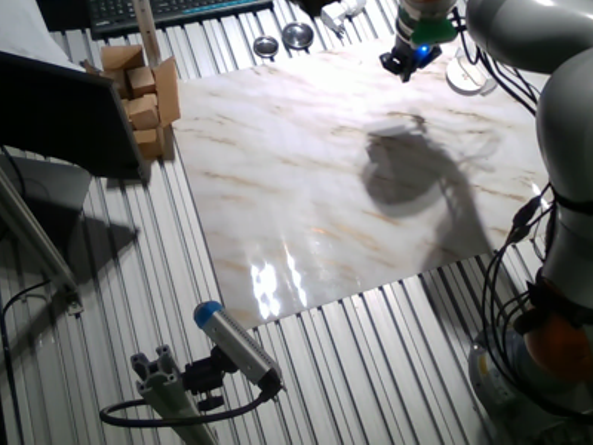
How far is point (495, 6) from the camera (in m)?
0.896
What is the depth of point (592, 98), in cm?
75.3
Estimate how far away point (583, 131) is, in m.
0.761
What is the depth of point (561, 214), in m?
0.908
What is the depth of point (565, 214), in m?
0.894
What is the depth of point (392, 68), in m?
1.321
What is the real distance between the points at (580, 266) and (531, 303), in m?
0.108
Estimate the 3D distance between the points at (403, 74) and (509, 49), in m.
0.474
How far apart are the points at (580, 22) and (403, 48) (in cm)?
44.1
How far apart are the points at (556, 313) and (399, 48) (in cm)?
57.4
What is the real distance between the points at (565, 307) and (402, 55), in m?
0.584
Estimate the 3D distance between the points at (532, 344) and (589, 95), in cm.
39.7
